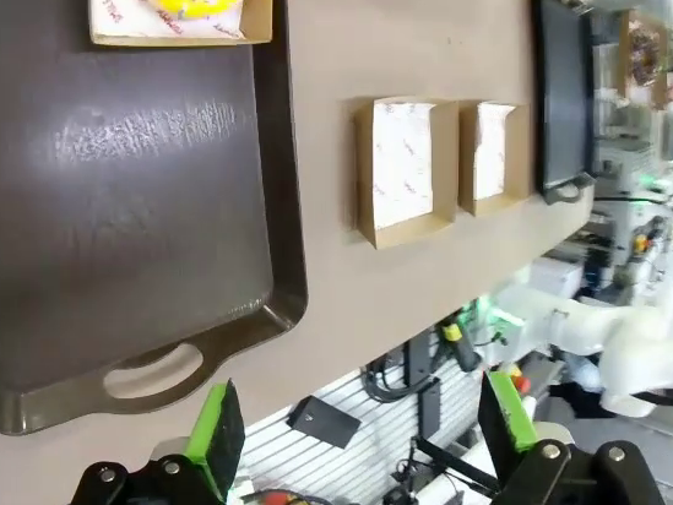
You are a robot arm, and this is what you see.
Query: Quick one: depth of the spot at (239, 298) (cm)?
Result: 37.0 centimetres
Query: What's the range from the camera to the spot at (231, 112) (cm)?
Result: 32.4 centimetres
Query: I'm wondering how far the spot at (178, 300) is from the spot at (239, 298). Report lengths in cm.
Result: 5.6 centimetres
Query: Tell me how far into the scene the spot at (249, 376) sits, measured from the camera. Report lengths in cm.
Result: 39.7 centimetres
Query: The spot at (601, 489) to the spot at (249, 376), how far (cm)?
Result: 35.4 centimetres
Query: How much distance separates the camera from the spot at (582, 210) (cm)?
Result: 88.7 centimetres
